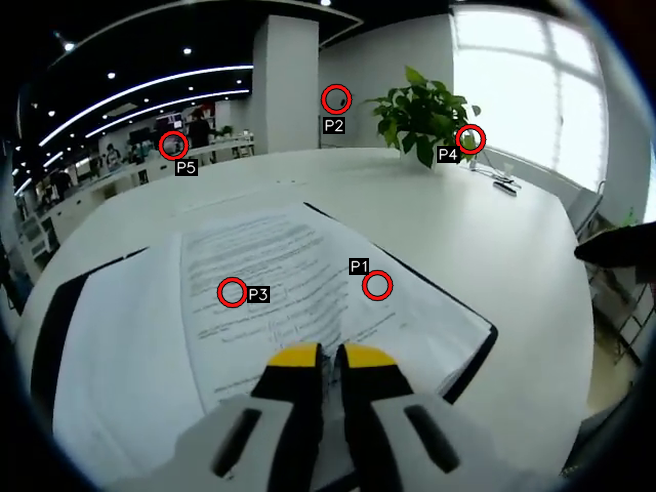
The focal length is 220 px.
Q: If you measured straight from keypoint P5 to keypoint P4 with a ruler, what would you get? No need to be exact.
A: Approx. 448 centimetres.
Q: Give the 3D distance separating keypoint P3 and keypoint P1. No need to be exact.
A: Approx. 11 centimetres.
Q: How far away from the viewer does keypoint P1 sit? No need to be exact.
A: Approx. 16 centimetres.
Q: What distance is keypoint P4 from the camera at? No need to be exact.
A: Approx. 55 centimetres.
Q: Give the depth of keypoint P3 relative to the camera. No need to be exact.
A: Approx. 15 centimetres.
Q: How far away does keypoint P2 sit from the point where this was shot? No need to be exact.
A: Approx. 278 centimetres.
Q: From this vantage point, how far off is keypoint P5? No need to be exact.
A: Approx. 296 centimetres.
